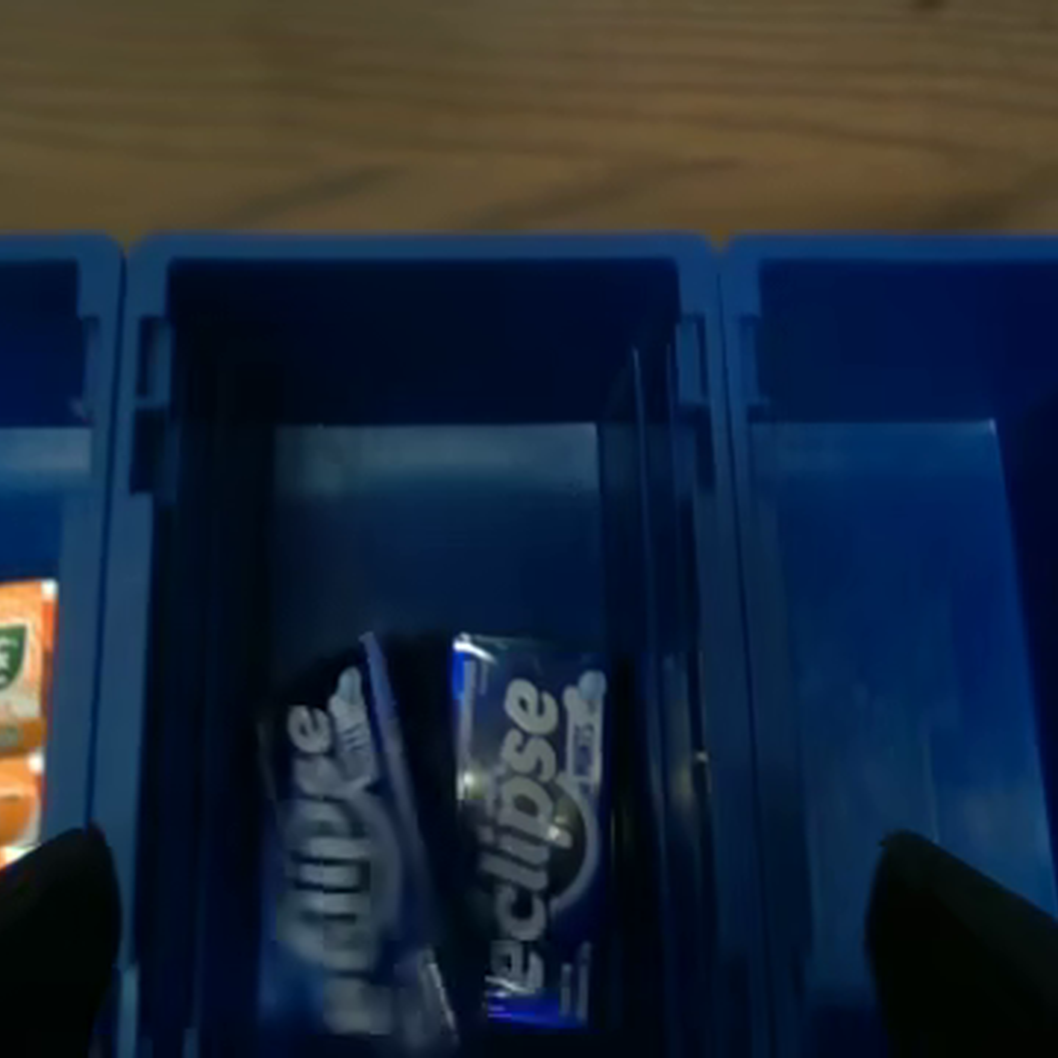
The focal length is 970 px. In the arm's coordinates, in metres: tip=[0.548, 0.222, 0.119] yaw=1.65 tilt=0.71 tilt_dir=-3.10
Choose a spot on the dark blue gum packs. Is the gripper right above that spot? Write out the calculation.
Dark blue gum packs: at (527, 777)
Spot straight below the gripper: (494, 790)
Offset right in the image ≈ 0.006 m
Offset up in the image ≈ 0.003 m
Image right, in the arm's axes = (cos(yaw), sin(yaw)) = (cos(1.65), sin(1.65)) = (-0.079, 0.997)
Image up, in the arm's axes = (-sin(yaw), cos(yaw)) = (-0.997, -0.079)
Move = offset right × image right + offset up × image up = 0.006 × (-0.079, 0.997) + 0.003 × (-0.997, -0.079) = (-0.003, 0.006) m
New position = tip + move = (0.548, 0.222) + (-0.003, 0.006) = (0.545, 0.228) m
Distance to move = √((-0.003)² + 0.006²) = 0.007 m
Lined up (within 0.02 m)? 0.007 < 0.02, so yes
